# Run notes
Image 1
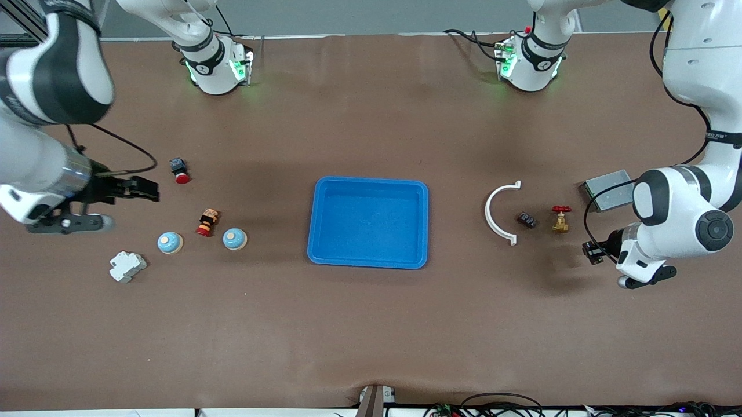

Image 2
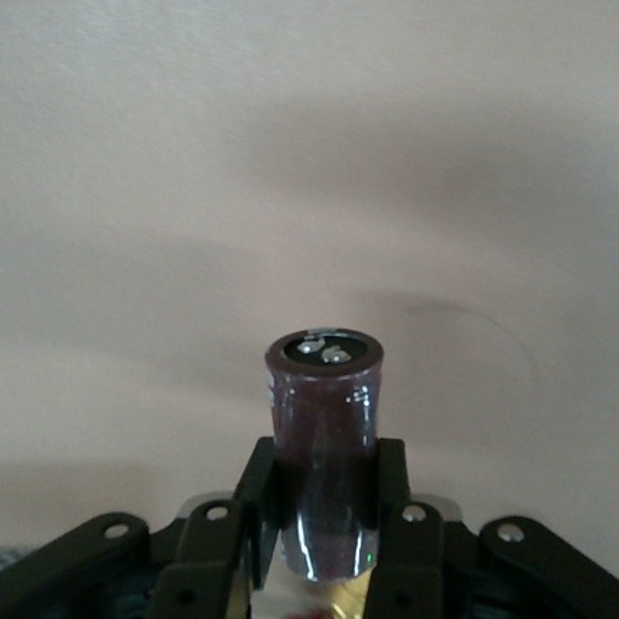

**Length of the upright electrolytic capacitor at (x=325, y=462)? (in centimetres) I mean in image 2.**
6.6

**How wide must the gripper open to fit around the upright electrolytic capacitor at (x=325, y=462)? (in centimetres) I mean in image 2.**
2.4

